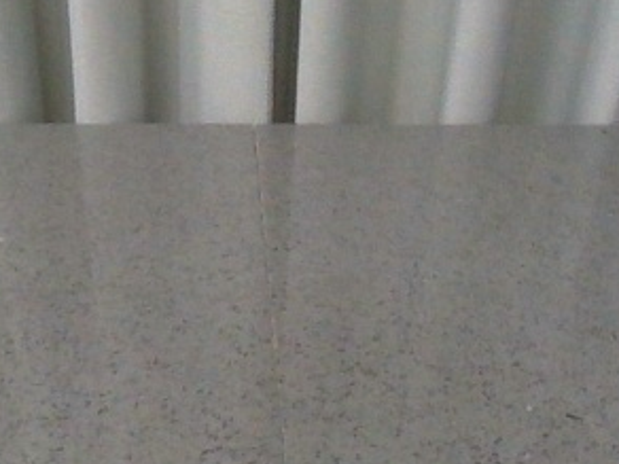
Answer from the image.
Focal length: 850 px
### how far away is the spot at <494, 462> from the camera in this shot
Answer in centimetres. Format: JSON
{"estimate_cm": 34}

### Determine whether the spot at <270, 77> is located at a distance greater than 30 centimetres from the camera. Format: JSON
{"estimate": true}

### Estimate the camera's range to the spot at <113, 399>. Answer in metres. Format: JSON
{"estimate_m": 0.36}

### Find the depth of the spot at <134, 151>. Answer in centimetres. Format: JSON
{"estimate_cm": 61}

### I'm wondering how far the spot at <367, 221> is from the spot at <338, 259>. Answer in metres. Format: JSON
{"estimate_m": 0.05}

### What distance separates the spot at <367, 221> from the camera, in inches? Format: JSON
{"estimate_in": 21}

